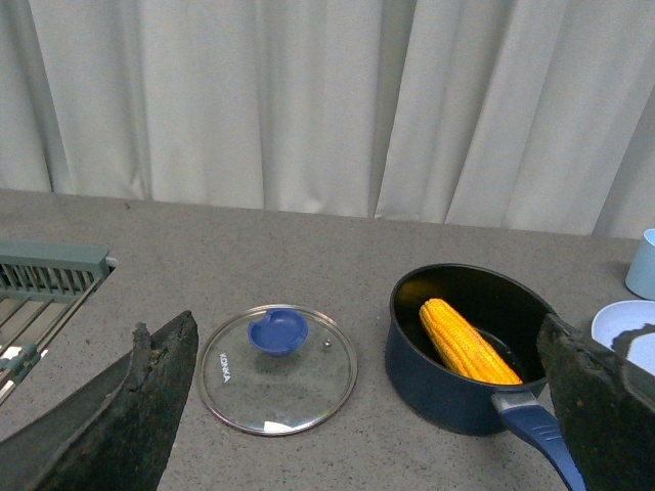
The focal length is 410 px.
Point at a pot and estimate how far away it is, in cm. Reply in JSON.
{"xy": [501, 307], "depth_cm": 46.2}
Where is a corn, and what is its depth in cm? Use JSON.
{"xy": [467, 355], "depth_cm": 39.2}
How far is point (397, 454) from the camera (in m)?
0.37
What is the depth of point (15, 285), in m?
0.62
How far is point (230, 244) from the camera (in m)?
0.64
